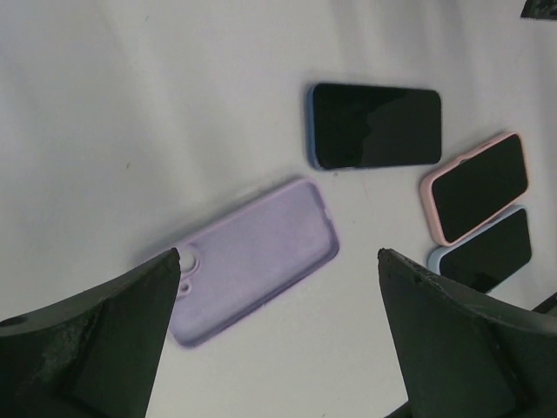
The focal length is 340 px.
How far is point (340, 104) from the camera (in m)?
0.28
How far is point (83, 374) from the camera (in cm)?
7.8
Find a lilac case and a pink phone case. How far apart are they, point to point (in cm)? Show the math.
Lilac case: at (264, 247), depth ≈ 26.5 cm
Pink phone case: at (426, 189), depth ≈ 32.2 cm
Difference in the image plane ≈ 16.0 cm
Depth difference = 32.2 − 26.5 = 5.7 cm
Distance = √(difference in the image plane² + depth difference²) = √(16.0² + 5.7²) = 17.0 cm
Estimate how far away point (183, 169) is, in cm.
23.7
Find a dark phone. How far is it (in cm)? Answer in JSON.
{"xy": [496, 252], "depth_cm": 36.5}
